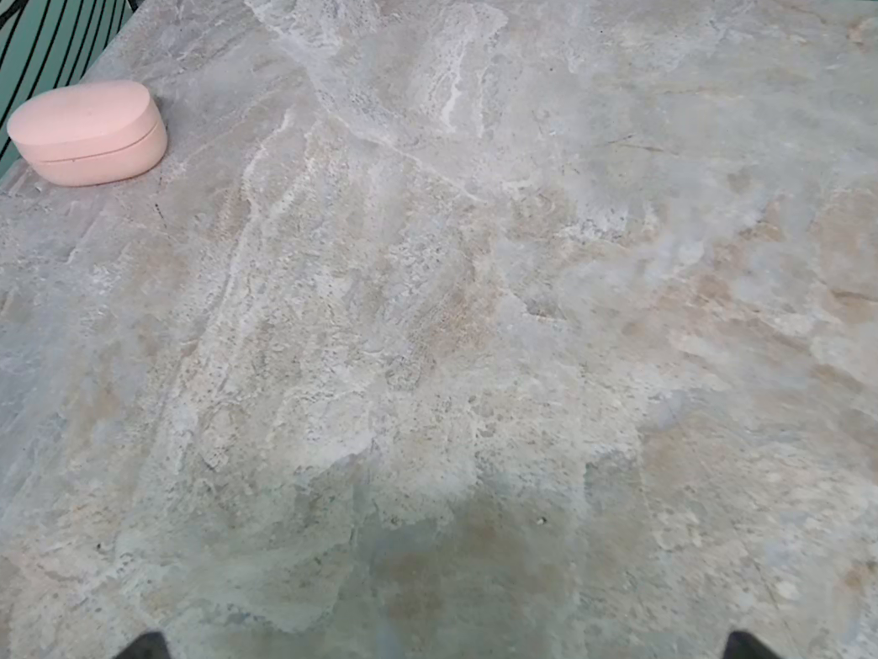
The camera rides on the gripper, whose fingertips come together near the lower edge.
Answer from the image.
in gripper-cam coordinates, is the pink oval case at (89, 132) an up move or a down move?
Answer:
Up.
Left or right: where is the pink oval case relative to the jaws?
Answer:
Left.
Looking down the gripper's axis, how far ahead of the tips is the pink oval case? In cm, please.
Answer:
18.7cm.
